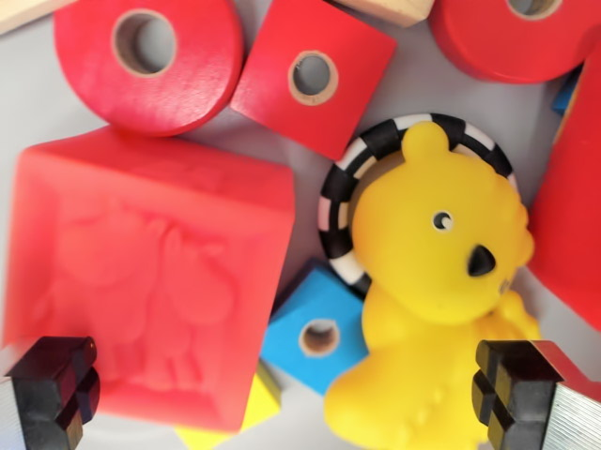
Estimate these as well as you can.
What's the depth to the spot at (561,186), in millimeters?
Answer:
The depth of the spot at (561,186) is 128 millimeters.
What is the distance between the camera and the spot at (38,61), in millimeters?
Answer:
The estimated depth of the spot at (38,61) from the camera is 136 millimeters.
I'd like the distance from the camera to the spot at (425,97). (Unit: millimeters)
Answer:
Along the camera's viewing axis, the spot at (425,97) is 142 millimeters out.
I'd like to know the distance between the spot at (561,186) and the spot at (397,55). (Unit: millimeters)
Answer:
The spot at (561,186) and the spot at (397,55) are 58 millimeters apart.
How far away does the spot at (316,292) sit from the point where this was shot, in millimeters?
Answer:
The z-distance from the camera to the spot at (316,292) is 149 millimeters.
